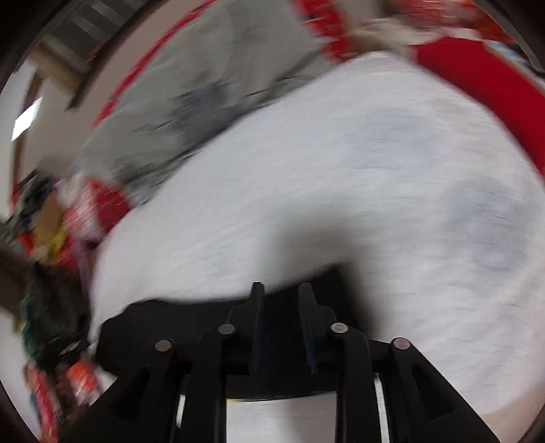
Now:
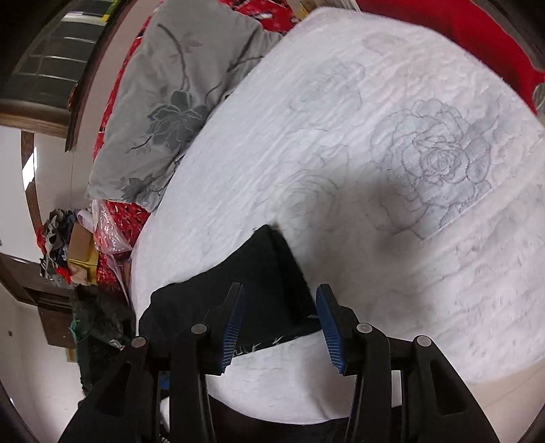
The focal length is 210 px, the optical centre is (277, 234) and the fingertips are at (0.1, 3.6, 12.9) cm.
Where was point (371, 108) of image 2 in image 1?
[440, 170]
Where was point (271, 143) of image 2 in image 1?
[326, 173]
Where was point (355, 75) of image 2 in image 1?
[424, 133]
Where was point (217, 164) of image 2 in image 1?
[244, 177]
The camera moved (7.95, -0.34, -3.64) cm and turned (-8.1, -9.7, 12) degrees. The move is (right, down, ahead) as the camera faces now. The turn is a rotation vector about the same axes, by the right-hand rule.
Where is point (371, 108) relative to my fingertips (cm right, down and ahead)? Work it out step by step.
In image 1: (440, 170)
Lens distortion: too large to triangulate
Estimated depth: about 14.8 cm
Right of the camera: about 8.3 cm
Down from the camera: about -11.1 cm
From the fingertips = (right, down, depth) - fingertips = (8.3, -11.1, 14.8) - (0.1, 3.6, 12.9) = (8.2, -14.7, 1.9) cm
Between the fingers? no
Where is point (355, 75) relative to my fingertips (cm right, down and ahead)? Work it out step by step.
In image 1: (424, 133)
Lens distortion: too large to triangulate
Estimated depth: about 16.1 cm
Right of the camera: about 8.1 cm
Down from the camera: about -16.6 cm
From the fingertips = (right, down, depth) - fingertips = (8.1, -16.6, 16.1) - (0.1, 3.6, 12.9) = (8.0, -20.2, 3.2) cm
Between the fingers? no
